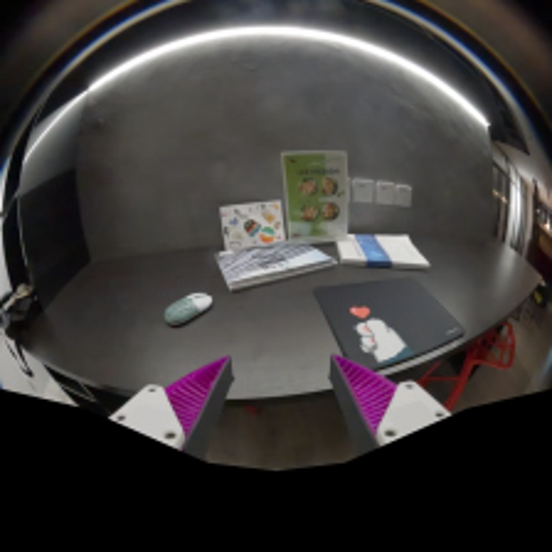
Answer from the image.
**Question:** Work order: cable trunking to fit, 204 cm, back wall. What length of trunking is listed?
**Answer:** The work order lists 204 cm of cable trunking.

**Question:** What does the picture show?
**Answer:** A gripper with purple-lined fingers faces a dark table holding a computer mouse, a mat, some papers and upright printed cards against a grey wall.

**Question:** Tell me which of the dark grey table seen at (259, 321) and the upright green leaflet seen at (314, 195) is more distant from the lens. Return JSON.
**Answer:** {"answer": "upright green leaflet"}

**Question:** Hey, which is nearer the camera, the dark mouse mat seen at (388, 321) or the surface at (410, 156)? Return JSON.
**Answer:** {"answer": "dark mouse mat seen at (388, 321)"}

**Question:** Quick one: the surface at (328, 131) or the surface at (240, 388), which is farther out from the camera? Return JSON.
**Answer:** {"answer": "surface at (328, 131)"}

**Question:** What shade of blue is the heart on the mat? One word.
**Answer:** Red

